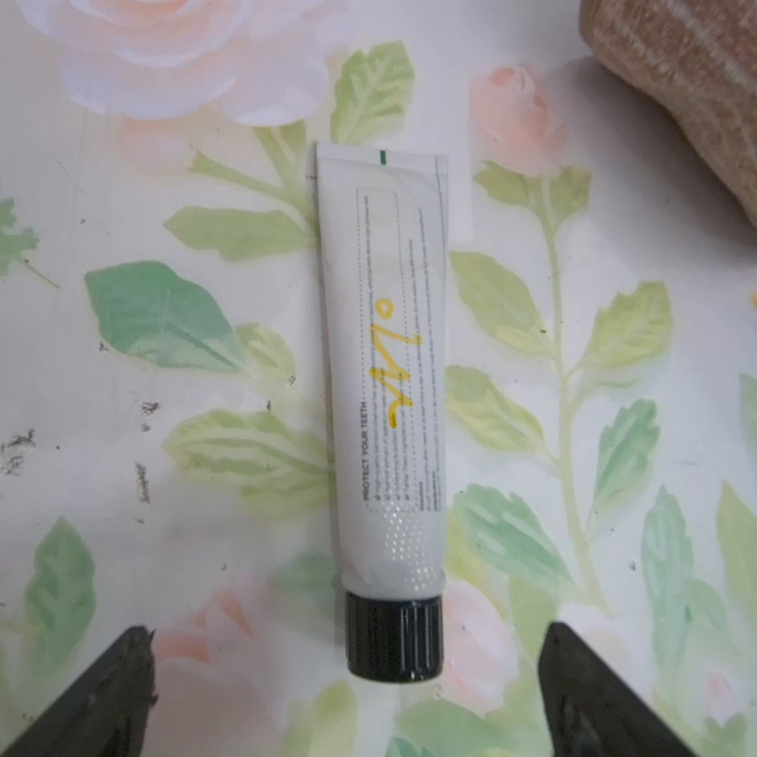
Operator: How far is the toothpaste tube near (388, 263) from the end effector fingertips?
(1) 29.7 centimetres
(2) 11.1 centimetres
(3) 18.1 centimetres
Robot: (2) 11.1 centimetres
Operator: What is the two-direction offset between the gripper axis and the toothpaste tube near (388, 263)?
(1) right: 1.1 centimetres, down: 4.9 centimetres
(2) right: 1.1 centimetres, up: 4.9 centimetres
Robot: (2) right: 1.1 centimetres, up: 4.9 centimetres
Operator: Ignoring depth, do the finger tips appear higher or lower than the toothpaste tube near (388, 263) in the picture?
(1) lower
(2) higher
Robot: (1) lower
